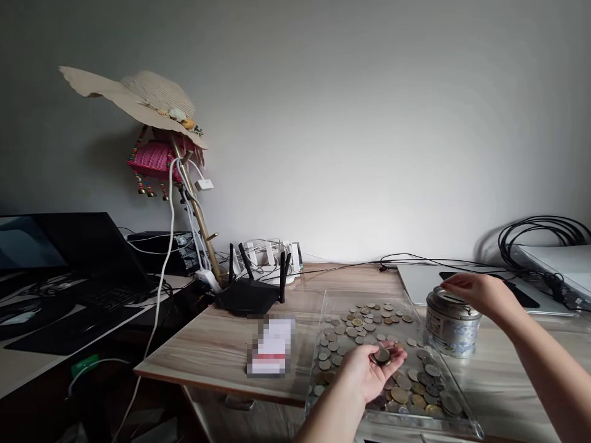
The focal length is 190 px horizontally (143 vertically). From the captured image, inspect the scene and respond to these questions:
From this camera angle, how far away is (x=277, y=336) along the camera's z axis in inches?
18.44

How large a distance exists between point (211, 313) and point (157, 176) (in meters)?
0.698

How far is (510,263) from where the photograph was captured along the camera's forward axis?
649 mm

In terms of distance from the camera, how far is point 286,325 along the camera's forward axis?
521 millimetres

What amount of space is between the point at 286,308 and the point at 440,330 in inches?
15.54

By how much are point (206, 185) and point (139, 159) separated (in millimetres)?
234

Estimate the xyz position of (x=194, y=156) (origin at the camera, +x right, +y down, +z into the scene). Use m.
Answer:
(-0.443, -0.386, 0.909)

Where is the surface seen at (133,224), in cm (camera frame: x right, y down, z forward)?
(-95.2, 2.3, 126.3)

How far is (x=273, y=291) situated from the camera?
648mm

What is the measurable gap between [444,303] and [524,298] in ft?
1.412

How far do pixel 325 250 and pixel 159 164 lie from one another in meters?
0.850

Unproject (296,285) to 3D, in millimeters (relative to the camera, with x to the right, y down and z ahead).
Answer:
(11, 346, 787)

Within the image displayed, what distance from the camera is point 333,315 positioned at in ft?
1.744

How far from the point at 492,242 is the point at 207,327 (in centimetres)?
109.4

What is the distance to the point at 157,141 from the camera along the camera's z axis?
0.794 m

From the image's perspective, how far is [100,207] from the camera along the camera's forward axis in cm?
130.0

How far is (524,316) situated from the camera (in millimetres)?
239

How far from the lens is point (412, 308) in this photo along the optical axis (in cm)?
50.6
